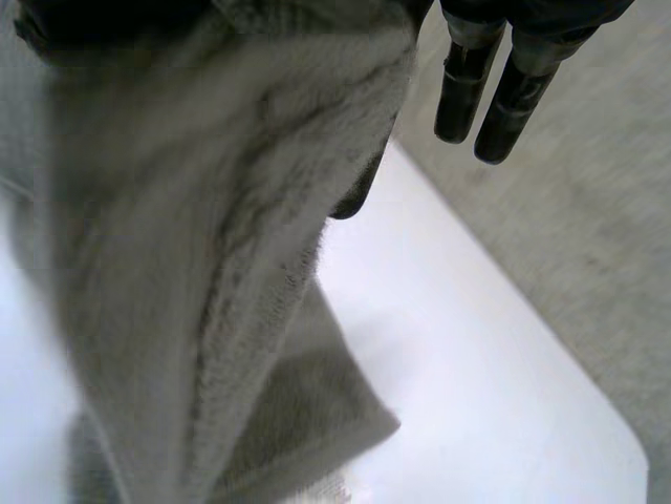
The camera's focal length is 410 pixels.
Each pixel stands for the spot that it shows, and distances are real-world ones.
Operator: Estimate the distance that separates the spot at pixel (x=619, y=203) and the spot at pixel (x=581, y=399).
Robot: Approximately 263 mm.
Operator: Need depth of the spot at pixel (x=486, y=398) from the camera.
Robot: Approximately 409 mm.
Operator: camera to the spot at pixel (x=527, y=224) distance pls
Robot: Approximately 619 mm.
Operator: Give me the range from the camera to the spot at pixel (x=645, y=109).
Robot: Approximately 515 mm.
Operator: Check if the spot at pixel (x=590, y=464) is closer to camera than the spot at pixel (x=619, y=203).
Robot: Yep.
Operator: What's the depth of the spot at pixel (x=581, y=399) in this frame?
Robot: Approximately 530 mm.
